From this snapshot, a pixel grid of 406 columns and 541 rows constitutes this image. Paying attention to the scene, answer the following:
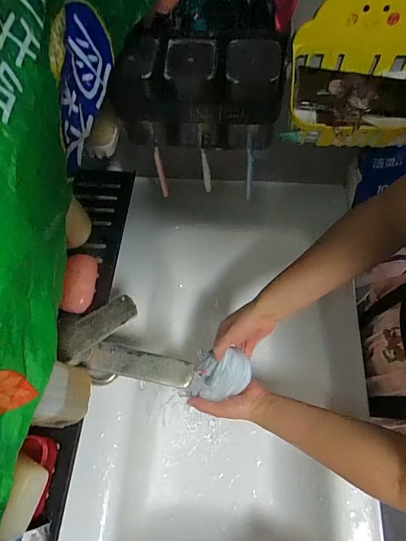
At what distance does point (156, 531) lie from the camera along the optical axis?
0.539 m

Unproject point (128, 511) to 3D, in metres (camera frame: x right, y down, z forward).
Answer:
(-0.123, 0.401, 0.552)

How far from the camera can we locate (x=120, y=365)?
0.435 metres

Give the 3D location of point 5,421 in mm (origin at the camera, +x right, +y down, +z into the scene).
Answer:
(-115, 89, 202)

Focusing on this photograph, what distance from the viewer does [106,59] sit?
325mm

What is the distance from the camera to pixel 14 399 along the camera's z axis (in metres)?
0.207

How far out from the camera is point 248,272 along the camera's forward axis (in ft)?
2.439

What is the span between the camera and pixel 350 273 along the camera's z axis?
1.453ft

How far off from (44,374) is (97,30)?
0.968ft

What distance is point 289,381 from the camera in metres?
0.618

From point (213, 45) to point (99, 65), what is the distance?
0.166 m

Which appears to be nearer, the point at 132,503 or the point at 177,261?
the point at 132,503

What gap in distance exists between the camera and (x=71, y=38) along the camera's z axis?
283mm

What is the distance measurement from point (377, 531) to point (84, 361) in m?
0.458

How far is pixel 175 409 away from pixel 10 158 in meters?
0.566

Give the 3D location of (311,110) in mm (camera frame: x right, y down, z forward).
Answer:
(149, -216, 462)

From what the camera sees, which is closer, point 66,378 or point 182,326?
point 66,378

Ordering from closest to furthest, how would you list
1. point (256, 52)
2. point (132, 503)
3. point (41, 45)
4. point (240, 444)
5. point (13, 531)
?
point (41, 45)
point (13, 531)
point (256, 52)
point (132, 503)
point (240, 444)

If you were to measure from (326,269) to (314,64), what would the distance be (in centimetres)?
29.4

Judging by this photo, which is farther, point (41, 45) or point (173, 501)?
point (173, 501)

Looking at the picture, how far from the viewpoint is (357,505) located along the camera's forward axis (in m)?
0.462

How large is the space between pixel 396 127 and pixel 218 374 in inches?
16.94

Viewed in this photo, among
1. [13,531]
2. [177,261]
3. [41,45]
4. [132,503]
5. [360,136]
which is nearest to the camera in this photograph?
[41,45]
